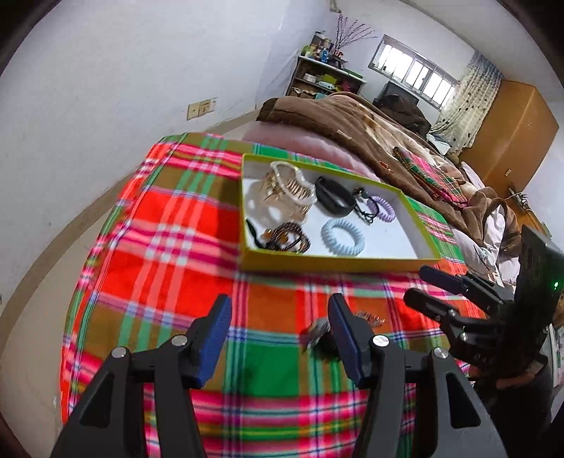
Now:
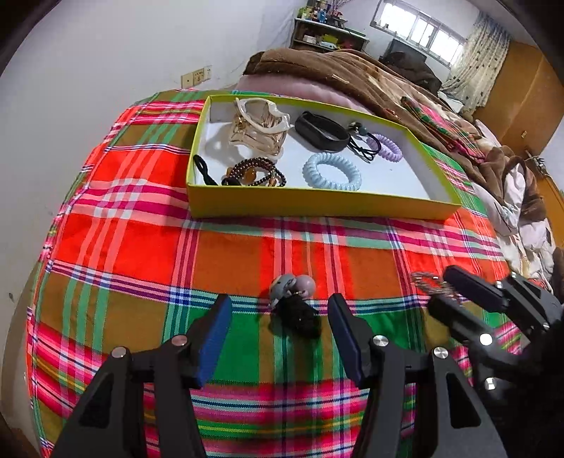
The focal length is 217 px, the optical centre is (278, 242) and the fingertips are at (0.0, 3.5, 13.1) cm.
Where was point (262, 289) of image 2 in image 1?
[299, 329]
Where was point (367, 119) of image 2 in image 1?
[368, 183]
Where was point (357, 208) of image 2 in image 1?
[362, 267]
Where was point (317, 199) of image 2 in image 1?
[335, 263]
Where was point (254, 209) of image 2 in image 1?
[291, 268]
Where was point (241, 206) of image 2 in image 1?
[282, 266]
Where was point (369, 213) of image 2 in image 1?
[370, 270]
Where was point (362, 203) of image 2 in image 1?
[365, 264]
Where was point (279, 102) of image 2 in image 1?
[301, 166]
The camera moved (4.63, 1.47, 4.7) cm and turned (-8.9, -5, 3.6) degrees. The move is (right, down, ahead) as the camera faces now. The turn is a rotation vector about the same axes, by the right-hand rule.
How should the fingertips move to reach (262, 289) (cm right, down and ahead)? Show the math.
In image 1: (299, 329)
Lens distortion: small
With the camera's turn undone = (299, 329) rotated by (8.9, 5, -3.6) degrees = (321, 291)
Shift in x = 321 - 262 = 59 px
Pixels from centre = 321 - 278 = 43 px
Depth = (focal length × move right - pixels from centre × move ahead) / shift = (217 × 4.63 - 43 × 4.7) / 59 = (1004.71 - 202.1) / 59 = 802.61 / 59 = 13.6 cm
Right of the camera = (x - centre x) × depth / focal length = (262 - 278) × 13.6 / 217 = -1.0 cm
Down from the camera = (y - centre y) × depth / focal length = (289 - 242) × 13.6 / 217 = 2.9 cm
From the fingertips = (right, down, depth) - fingertips = (-1.0, 2.9, 13.6) - (0.0, 3.5, 13.1) = (-1.0, -0.6, 0.5) cm
Would the fingertips close on that exact spot? maybe
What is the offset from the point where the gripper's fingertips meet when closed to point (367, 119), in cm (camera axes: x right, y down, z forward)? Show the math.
In image 1: (368, 183)
Lens distortion: too large to triangulate
Estimated depth ≈ 24.0 cm
Right of the camera ≈ 12.0 cm
Down from the camera ≈ -16.6 cm
From the fingertips = (right, down, depth) - fingertips = (12.0, -16.6, 24.0) - (0.0, 3.5, 13.1) = (12.0, -20.1, 10.9) cm
Would the fingertips close on that exact spot? no
